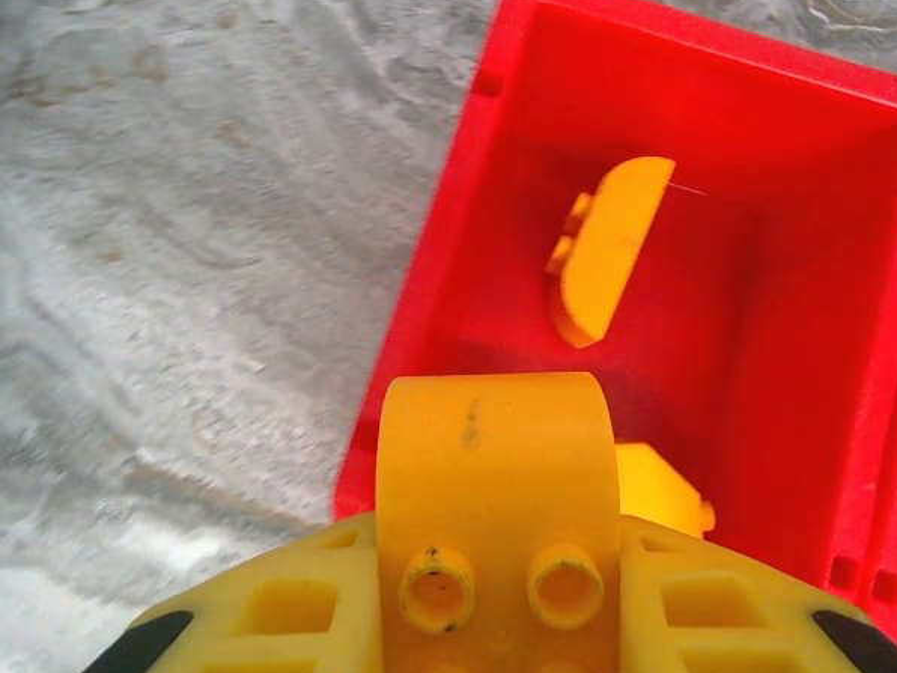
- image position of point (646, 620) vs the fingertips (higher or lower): Lower.
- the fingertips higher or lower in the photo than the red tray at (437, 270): Lower.
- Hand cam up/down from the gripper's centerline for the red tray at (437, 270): Up.
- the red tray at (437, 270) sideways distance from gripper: 0.6 inches to the left.
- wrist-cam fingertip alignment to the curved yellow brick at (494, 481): 0.0 inches to the left, then 0.9 inches up.
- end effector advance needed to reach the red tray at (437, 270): 2.4 inches.
